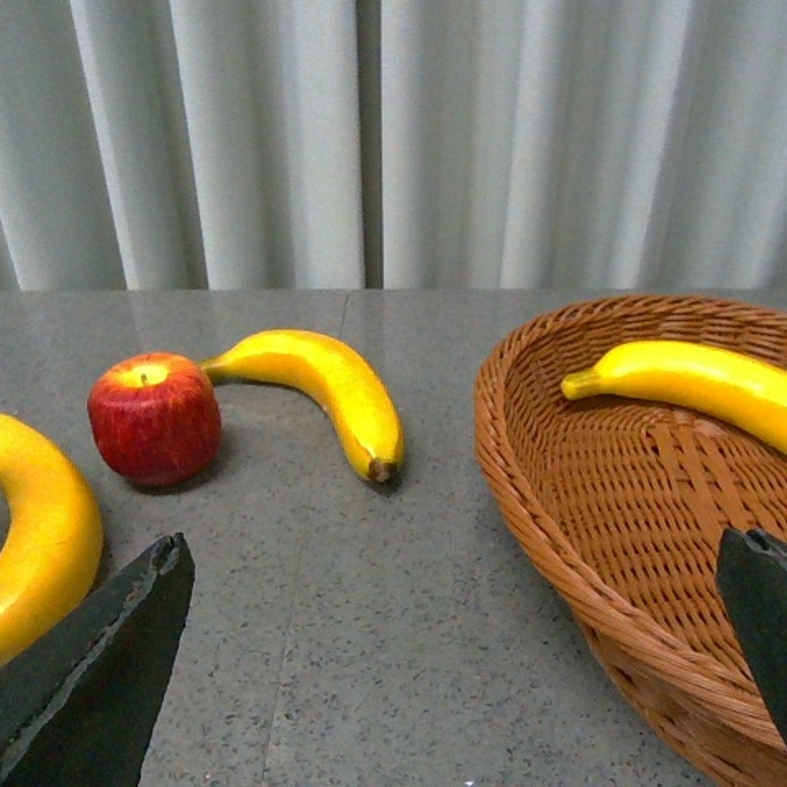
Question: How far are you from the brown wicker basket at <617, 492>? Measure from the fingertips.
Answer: approximately 0.266 metres

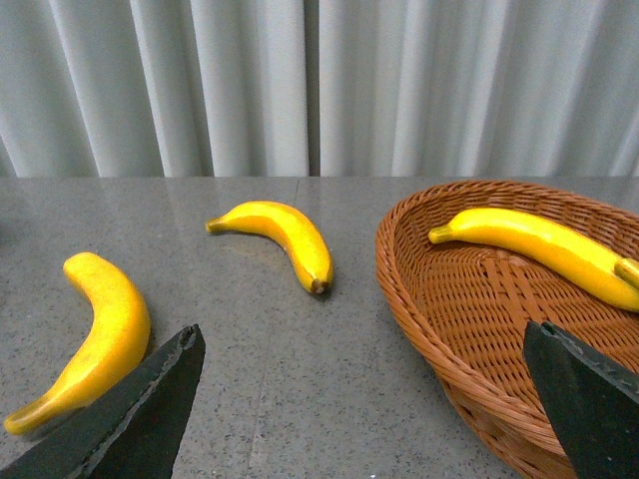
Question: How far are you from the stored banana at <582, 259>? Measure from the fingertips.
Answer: approximately 0.328 metres

